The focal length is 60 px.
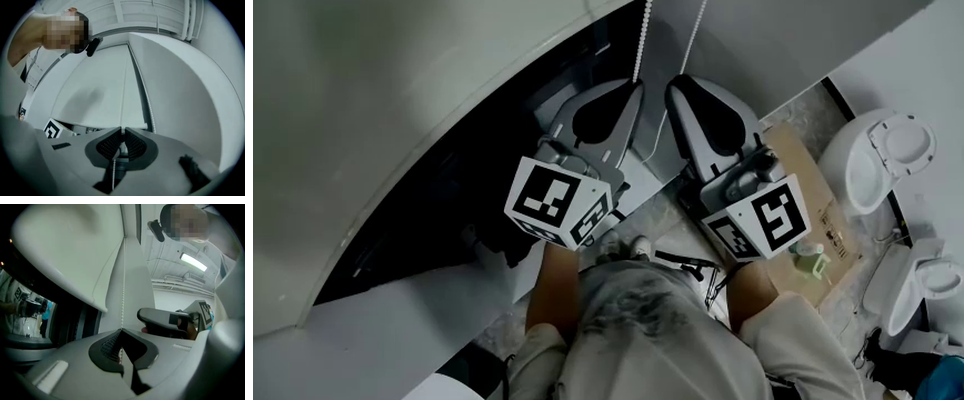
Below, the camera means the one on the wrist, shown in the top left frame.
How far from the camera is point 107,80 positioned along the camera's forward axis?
1.159 feet

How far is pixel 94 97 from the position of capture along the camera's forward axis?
296 mm

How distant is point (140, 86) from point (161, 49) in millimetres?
226

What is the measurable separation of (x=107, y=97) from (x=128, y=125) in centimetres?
16.5

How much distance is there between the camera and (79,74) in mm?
475

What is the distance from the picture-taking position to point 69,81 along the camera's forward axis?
1.482ft

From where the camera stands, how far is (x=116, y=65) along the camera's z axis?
428 millimetres

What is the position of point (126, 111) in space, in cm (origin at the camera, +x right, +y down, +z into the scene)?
(1.3, 5.6, 23.9)

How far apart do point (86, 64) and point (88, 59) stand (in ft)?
0.522

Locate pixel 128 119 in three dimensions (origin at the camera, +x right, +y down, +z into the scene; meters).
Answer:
(0.023, 0.086, 0.220)

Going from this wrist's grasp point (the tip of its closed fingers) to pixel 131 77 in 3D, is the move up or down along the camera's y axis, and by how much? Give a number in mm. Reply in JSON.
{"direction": "up", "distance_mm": 177}

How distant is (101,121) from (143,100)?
220mm

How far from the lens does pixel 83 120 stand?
237mm

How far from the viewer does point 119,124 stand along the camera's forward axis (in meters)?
0.213

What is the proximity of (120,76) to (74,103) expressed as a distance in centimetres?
33.6

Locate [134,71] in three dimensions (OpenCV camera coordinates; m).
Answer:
(0.079, -0.181, 0.369)

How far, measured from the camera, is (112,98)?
27.8cm

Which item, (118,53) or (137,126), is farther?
(118,53)

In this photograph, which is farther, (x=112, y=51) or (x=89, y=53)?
(x=112, y=51)

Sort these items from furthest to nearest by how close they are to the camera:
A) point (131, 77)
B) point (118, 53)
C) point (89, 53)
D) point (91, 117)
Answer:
point (118, 53) → point (131, 77) → point (91, 117) → point (89, 53)

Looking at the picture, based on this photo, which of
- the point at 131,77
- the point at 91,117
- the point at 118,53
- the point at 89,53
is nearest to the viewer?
the point at 89,53

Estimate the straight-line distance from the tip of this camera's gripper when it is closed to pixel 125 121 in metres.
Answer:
0.119

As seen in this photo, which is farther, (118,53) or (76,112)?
(118,53)

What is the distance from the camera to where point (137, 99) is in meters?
0.261

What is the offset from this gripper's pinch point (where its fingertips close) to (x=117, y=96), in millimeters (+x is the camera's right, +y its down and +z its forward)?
(-19, -61, 174)

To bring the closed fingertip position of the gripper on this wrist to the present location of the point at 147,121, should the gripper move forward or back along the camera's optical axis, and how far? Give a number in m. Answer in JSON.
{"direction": "forward", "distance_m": 0.118}

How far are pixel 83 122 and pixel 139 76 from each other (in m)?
0.407
